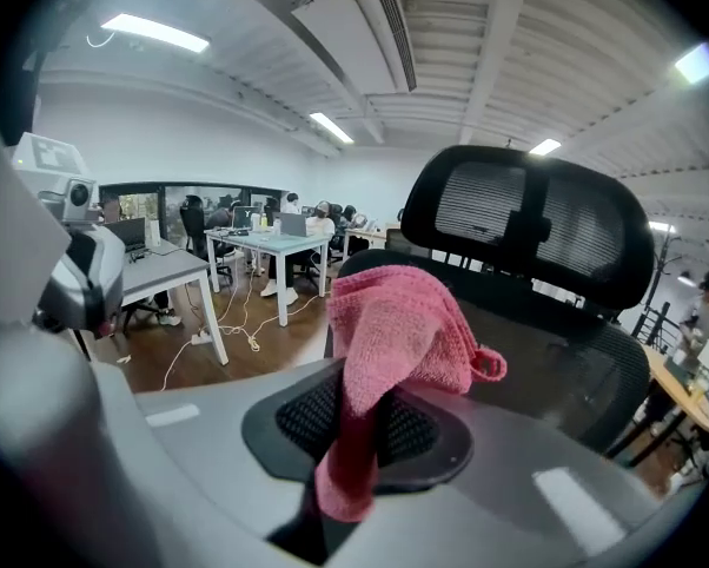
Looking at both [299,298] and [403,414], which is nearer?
[403,414]

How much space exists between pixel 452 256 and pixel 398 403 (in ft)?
0.765

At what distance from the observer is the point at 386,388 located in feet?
0.249

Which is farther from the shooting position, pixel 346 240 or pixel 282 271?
pixel 346 240

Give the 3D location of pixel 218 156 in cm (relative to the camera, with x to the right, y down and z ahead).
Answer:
(-228.6, -207.4, 211.7)

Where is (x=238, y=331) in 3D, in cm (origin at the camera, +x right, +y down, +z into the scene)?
(-102.9, 43.1, 141.0)

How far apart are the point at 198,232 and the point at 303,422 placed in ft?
8.201

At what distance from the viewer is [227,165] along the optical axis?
7.657 feet

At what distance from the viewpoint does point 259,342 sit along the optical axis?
4.477ft

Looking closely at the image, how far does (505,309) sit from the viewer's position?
0.178 m

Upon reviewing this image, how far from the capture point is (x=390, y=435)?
0.247 feet

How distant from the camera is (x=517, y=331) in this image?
0.541 ft

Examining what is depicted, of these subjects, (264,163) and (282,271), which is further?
(264,163)

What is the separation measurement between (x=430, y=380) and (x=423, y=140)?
4.315m

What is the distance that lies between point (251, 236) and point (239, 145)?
7.824ft

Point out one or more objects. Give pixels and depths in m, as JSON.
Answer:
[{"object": "pink cloth", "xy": [397, 329], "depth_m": 0.079}]

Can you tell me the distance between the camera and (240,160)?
8.165ft

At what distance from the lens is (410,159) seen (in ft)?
10.227
